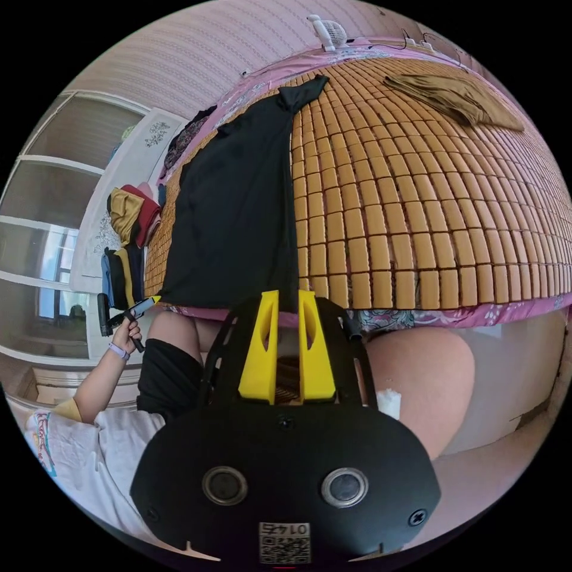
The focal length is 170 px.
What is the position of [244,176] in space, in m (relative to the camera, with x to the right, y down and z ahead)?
(-0.088, -0.244, 0.298)

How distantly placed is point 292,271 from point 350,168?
6.80 inches

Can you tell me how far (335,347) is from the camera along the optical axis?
0.075 meters

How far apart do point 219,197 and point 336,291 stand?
0.343m

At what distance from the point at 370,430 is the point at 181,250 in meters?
0.524

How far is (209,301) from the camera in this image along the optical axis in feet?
1.037

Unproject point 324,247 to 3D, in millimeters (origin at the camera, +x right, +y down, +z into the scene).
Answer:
(48, -55, 201)

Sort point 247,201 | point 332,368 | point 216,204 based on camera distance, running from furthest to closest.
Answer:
point 216,204, point 247,201, point 332,368

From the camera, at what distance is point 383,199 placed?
165 millimetres

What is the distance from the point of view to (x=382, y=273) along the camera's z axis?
6.41 inches

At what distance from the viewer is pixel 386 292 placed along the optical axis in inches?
6.30

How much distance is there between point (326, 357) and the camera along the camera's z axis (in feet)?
0.233

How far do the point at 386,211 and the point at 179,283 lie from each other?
475 mm

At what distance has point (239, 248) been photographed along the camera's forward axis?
27.9 centimetres

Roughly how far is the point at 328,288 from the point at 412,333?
0.388ft

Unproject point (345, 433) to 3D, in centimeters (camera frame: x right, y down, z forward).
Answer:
(1.9, 4.4, 3.9)

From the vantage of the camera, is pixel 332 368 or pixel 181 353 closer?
pixel 332 368

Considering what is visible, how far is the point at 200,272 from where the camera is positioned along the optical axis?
1.123ft

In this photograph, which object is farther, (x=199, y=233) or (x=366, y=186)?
(x=199, y=233)

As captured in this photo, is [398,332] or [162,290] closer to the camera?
[398,332]

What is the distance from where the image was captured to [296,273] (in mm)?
215

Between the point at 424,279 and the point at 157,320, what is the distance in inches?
26.07

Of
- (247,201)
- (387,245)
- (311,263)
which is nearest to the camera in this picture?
(387,245)
